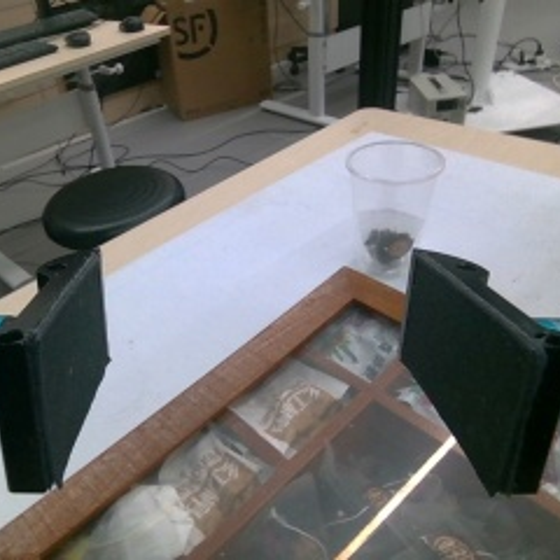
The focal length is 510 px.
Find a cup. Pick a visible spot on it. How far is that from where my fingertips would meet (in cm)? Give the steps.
Where the fingertips would meet: pixel (255, 288), depth ≈ 11.2 cm
Cup: pixel (393, 166), depth ≈ 40.8 cm
Ahead = object depth - fingertip depth = 40.8 - 11.2 = 29.6 cm
Right of the fingertips ≈ 13.8 cm
Down from the fingertips ≈ -9.3 cm
Total distance = √(ahead² + right² + down²) = √(29.6² + 13.8² + (-9.3)²) = 34.0 cm
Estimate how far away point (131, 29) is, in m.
1.511
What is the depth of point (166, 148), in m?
2.430
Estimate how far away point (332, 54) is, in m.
2.271
